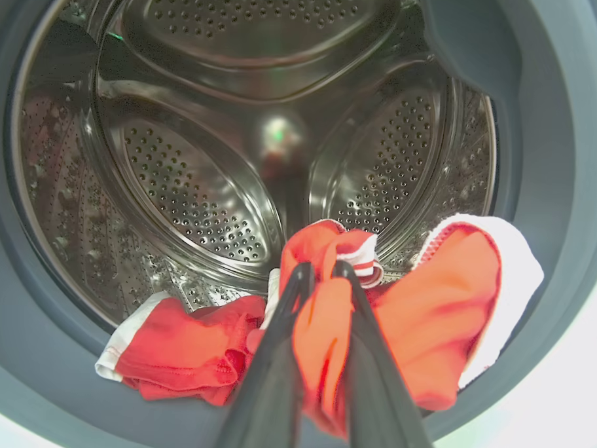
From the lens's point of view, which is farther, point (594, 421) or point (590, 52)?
point (594, 421)

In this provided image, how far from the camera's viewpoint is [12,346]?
0.666ft

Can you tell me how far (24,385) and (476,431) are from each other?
303mm

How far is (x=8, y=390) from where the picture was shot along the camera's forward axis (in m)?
0.203

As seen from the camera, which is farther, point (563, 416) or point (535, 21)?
point (563, 416)

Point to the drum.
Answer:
[197,187]

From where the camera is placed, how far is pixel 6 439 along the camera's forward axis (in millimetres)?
212

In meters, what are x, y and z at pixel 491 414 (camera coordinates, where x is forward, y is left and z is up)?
(0.192, -0.128, -0.127)

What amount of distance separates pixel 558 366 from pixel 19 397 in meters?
0.340

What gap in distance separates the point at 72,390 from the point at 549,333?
1.016 feet

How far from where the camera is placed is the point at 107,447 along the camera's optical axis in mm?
223

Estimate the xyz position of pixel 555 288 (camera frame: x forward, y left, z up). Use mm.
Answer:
(158, -140, -35)

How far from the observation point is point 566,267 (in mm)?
153

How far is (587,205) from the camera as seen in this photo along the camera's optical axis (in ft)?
0.466

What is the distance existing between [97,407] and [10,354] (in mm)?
67

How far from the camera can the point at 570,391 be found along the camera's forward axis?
0.169 meters

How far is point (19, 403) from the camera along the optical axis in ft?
0.679
